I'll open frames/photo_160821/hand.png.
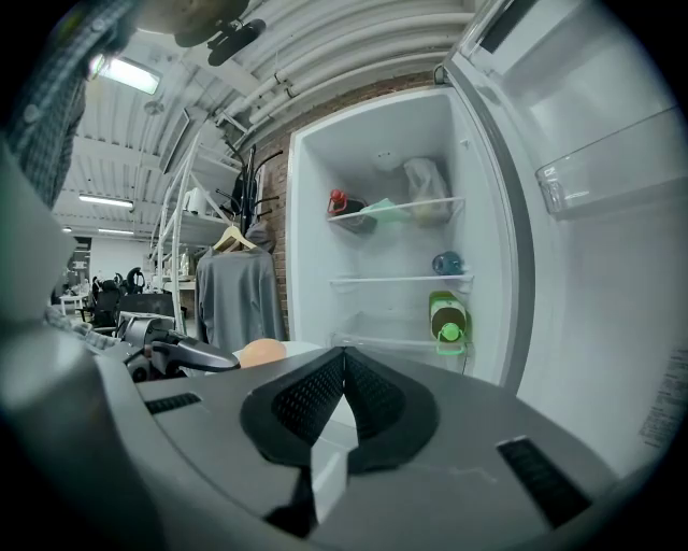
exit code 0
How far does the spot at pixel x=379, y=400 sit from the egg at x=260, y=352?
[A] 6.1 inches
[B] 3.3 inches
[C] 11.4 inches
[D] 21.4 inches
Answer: A
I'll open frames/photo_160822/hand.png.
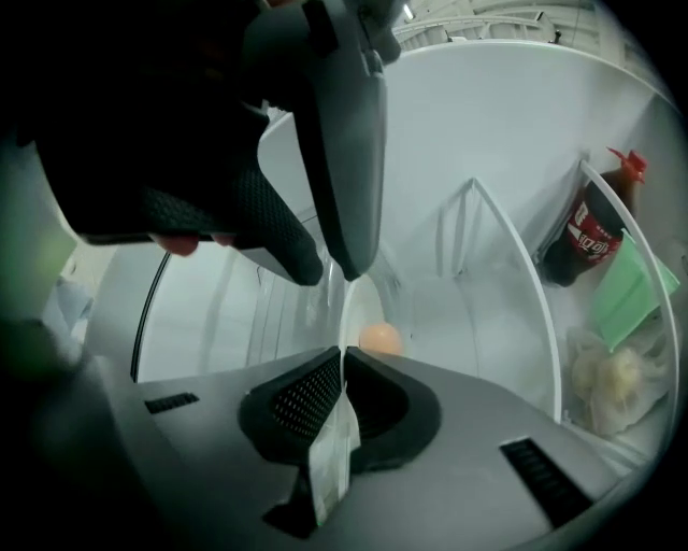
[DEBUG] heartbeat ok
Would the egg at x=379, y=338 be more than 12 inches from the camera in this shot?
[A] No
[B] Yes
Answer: A
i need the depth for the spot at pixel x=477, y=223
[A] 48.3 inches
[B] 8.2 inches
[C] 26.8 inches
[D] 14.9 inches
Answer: B
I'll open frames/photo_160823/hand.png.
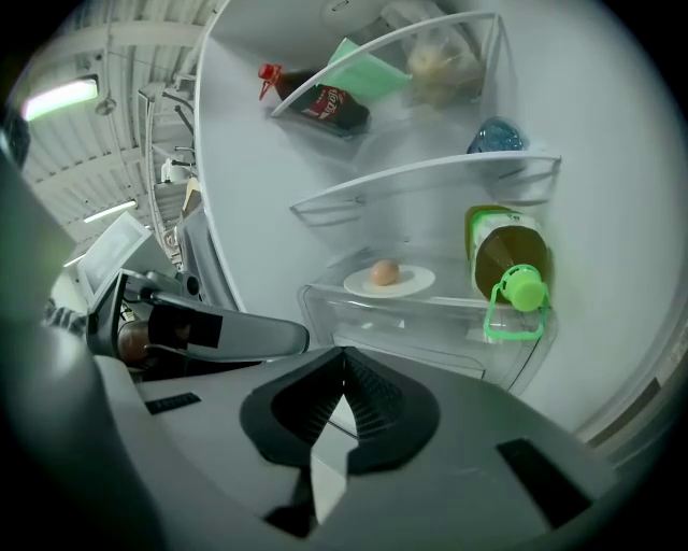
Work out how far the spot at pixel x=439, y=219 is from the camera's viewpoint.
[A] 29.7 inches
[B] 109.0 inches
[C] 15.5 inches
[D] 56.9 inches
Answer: C
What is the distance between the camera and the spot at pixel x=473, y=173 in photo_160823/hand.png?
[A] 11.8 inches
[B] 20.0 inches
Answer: A
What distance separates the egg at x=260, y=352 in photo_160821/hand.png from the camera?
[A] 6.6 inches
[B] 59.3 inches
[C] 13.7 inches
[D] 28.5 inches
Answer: A
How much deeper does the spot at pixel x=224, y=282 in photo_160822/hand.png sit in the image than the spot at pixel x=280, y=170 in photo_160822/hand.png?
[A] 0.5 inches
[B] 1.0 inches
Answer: B
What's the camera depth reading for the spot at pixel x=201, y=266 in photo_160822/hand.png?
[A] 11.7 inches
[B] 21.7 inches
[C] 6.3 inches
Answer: C
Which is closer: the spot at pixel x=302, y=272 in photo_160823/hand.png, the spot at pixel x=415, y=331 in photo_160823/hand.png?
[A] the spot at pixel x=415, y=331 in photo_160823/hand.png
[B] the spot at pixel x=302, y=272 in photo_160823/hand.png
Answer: A
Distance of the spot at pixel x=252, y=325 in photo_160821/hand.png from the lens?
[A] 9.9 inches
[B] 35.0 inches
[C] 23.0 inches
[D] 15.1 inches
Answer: C
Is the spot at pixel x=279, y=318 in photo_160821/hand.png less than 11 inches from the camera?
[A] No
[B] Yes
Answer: A
